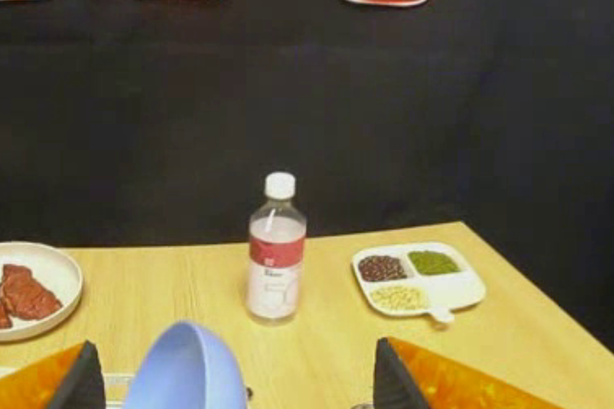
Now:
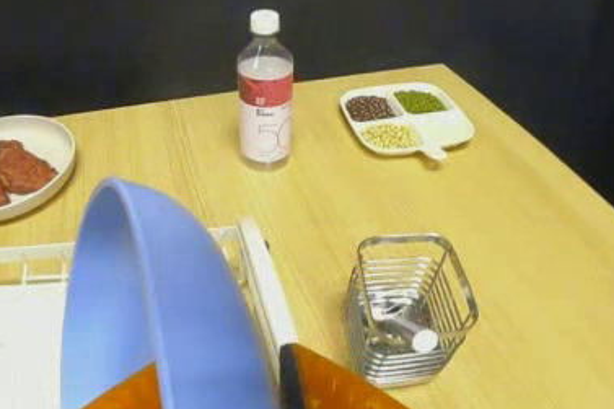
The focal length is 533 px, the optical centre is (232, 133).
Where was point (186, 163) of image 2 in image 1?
[192, 312]
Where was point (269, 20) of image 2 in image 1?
[285, 184]
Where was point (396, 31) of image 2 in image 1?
[415, 191]
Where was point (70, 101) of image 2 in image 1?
[83, 236]
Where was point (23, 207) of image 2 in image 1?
[24, 333]
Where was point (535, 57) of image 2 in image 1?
[555, 209]
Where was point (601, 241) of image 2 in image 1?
[603, 402]
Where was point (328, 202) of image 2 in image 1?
[329, 360]
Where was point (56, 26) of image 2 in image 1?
[78, 157]
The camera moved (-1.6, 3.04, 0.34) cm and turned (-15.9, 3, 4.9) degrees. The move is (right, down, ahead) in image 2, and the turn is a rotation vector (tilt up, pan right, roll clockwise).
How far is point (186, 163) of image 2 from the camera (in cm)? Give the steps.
Match in image 1: (192, 312)
Lens distortion: too large to triangulate
Estimated depth ≈ 61.1 cm
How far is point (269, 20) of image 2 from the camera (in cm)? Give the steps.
Match in image 1: (285, 184)
Lens distortion: too large to triangulate
Estimated depth ≈ 49.5 cm
